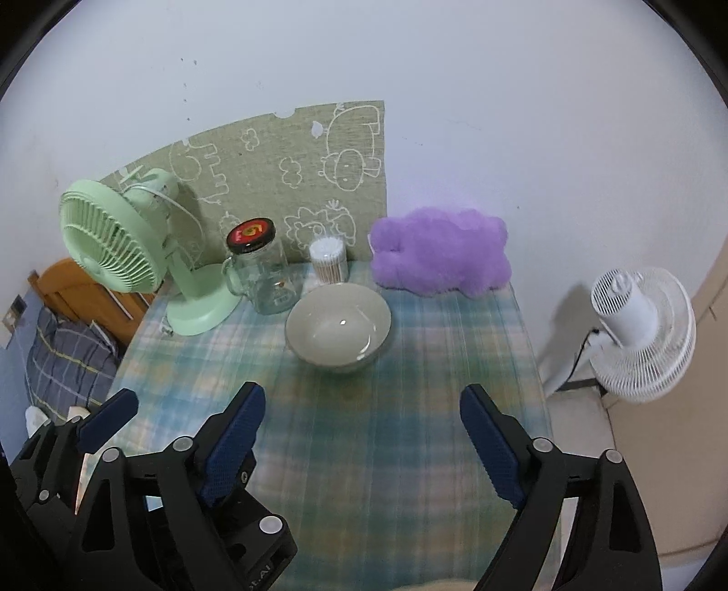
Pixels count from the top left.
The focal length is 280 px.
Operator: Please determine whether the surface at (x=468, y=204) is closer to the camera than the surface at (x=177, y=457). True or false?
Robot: False
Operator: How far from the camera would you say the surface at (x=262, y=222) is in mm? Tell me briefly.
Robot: Somewhere near 364 mm.
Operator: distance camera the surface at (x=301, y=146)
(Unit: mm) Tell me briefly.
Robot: Depth: 358 mm.
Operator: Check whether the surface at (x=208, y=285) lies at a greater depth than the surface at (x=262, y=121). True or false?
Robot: True
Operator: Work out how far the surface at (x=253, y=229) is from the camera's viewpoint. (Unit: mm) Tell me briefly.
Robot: 355 mm or so.
